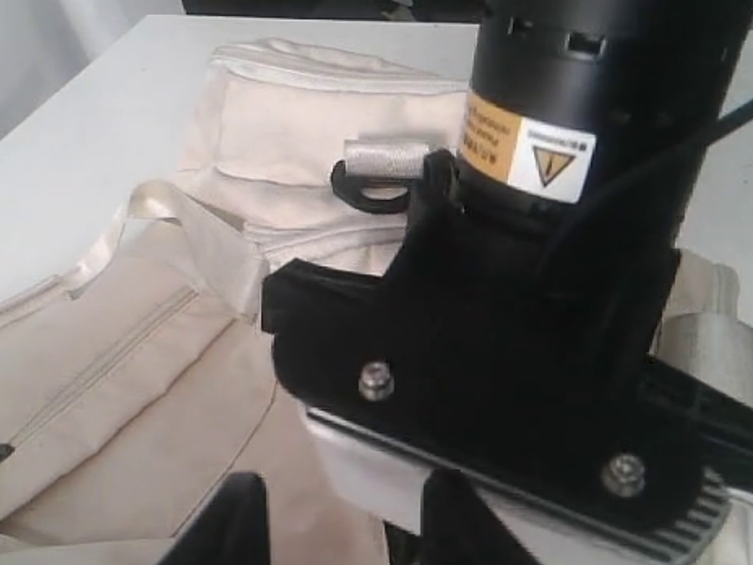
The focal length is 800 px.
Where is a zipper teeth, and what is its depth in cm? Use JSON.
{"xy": [90, 377], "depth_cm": 48.0}
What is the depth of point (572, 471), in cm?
13.4
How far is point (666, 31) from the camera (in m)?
0.14
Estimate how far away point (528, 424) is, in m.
0.14
